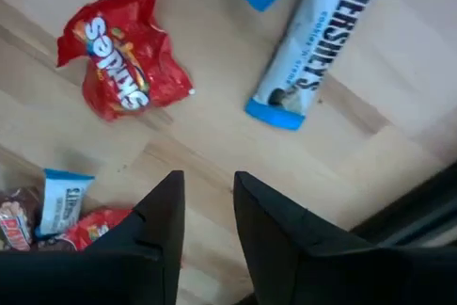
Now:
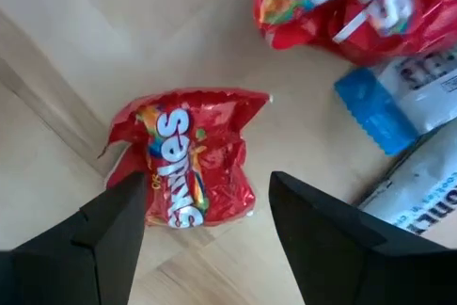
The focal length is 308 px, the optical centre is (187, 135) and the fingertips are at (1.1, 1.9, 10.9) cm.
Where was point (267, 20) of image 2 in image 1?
out of view
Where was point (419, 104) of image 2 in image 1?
out of view
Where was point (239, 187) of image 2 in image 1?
[171, 70]
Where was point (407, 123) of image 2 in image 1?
out of view
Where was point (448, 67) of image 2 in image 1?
out of view
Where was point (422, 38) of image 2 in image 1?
out of view
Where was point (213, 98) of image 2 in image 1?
[118, 2]
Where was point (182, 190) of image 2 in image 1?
[128, 80]
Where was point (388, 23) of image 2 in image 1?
out of view
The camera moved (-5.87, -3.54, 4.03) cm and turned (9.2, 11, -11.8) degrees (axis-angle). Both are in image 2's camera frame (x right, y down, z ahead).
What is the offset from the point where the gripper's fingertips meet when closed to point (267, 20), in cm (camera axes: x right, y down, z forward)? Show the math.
Match in image 1: out of view, so can't triangulate
Estimated depth: about 9.5 cm
Right of the camera = (x - centre x) * depth / focal length = (267 - 187) * 9.5 / 308 = 2.5 cm
Down from the camera = (y - centre y) * depth / focal length = (20 - 135) * 9.5 / 308 = -3.5 cm
Offset = (right, down, depth) - fingertips = (2.5, -3.5, 9.5) - (1.1, 1.9, 10.9) = (1.4, -5.4, -1.4) cm
Between the fingers? no
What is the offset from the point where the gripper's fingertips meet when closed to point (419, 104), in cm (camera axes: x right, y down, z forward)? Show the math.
Match in image 1: out of view, so can't triangulate
Estimated depth: about 10.3 cm
Right of the camera: about 7.9 cm
Down from the camera: about -1.1 cm
Offset = (right, down, depth) - fingertips = (7.9, -1.1, 10.3) - (1.1, 1.9, 10.9) = (6.8, -3.0, -0.6) cm
Between the fingers? no
